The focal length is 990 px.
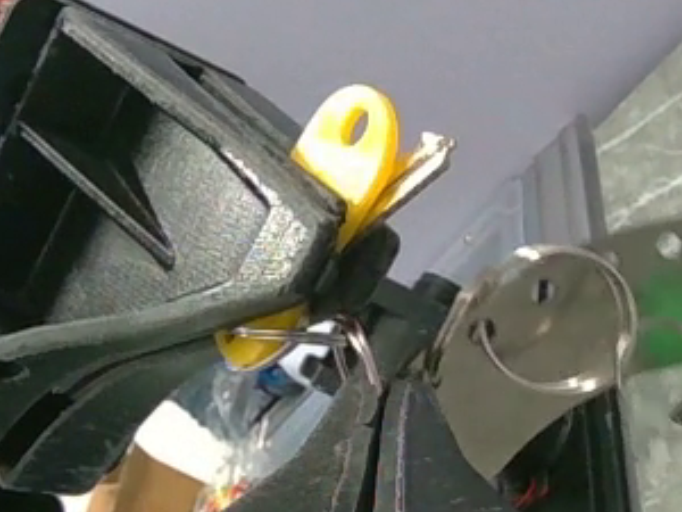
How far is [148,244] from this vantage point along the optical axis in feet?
0.56

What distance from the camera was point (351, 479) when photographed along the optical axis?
10.0 cm

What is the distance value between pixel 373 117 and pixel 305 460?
0.06 metres

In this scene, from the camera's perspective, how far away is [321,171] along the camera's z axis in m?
0.15

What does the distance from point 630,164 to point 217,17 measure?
31.7cm

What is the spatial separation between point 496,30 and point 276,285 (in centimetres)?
60.8

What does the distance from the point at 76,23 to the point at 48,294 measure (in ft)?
0.17

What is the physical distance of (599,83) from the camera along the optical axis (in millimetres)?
732

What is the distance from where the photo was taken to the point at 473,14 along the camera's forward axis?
71.0 cm

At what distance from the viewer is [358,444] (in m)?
0.11

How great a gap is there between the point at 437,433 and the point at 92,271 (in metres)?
0.09

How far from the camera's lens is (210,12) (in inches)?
28.79

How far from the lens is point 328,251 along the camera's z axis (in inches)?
5.55

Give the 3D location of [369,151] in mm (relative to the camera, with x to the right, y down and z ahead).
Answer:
(4, -15, 145)

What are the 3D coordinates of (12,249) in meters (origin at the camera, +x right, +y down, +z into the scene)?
(-0.064, -0.001, 0.200)

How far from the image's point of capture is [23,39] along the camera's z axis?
0.19 m

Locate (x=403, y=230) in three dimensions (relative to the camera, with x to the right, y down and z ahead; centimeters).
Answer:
(5.5, -2.1, 84.4)

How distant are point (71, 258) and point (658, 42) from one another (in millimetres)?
607
